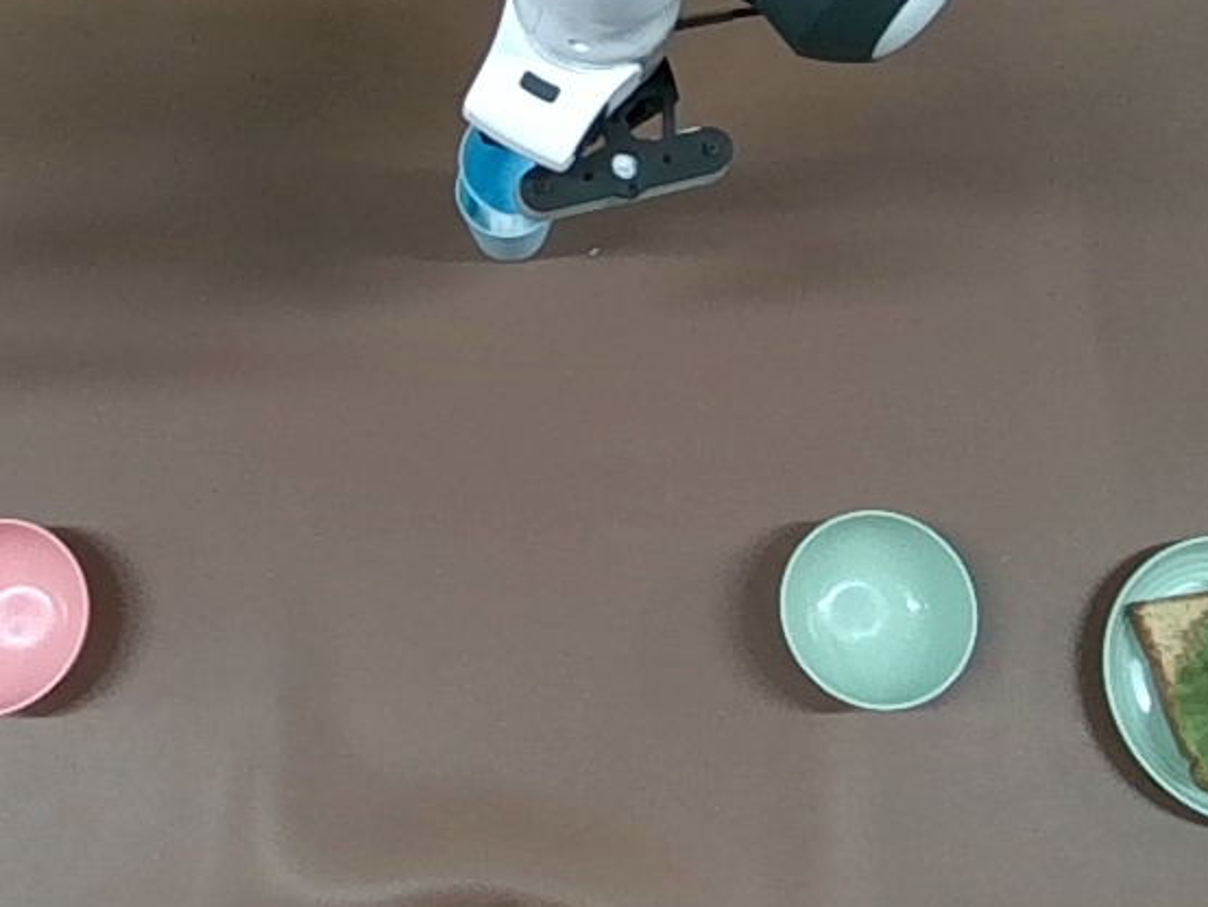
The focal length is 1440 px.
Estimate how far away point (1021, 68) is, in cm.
117.3
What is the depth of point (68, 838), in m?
0.990
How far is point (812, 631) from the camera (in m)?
1.015
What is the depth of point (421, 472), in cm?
106.9
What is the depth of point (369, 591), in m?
1.041
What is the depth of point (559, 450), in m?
1.071
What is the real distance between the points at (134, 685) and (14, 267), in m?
0.343
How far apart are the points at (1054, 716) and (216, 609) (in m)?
0.594
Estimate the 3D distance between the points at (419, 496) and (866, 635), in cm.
33.5
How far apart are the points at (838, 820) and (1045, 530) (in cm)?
25.7
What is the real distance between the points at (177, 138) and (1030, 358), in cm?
69.1
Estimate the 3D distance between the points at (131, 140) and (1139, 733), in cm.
86.9
